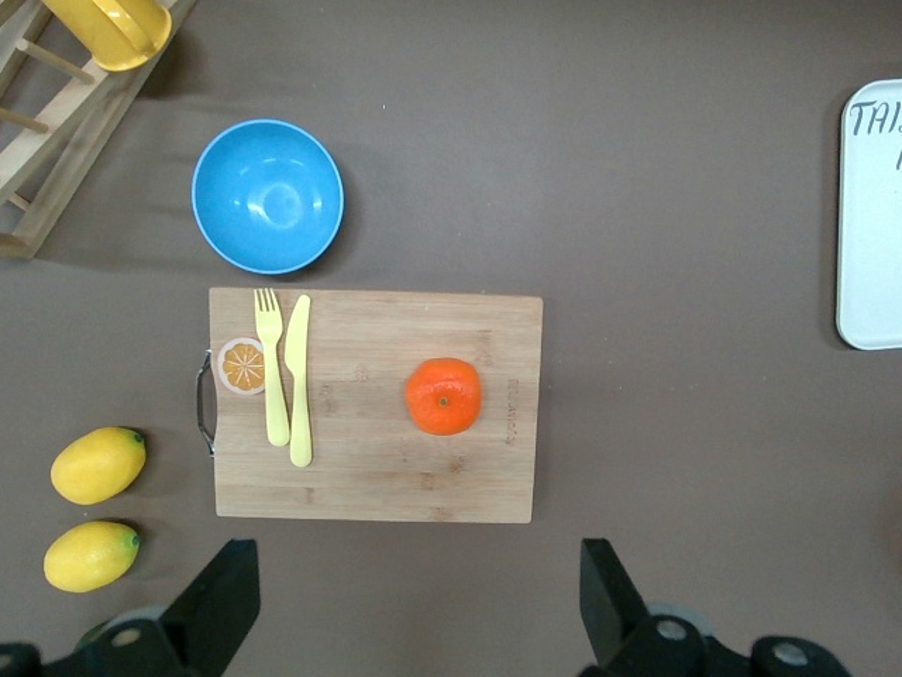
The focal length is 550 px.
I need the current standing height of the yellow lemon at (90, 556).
~63 mm
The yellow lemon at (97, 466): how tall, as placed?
~62 mm
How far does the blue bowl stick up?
~51 mm
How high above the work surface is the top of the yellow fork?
~19 mm
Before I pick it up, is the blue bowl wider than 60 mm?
Yes
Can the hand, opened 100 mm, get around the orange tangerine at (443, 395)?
Yes
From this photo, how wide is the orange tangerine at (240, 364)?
~45 mm
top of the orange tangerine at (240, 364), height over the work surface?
~17 mm
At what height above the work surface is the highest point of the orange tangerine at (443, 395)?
~68 mm
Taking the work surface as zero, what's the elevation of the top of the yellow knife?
~17 mm
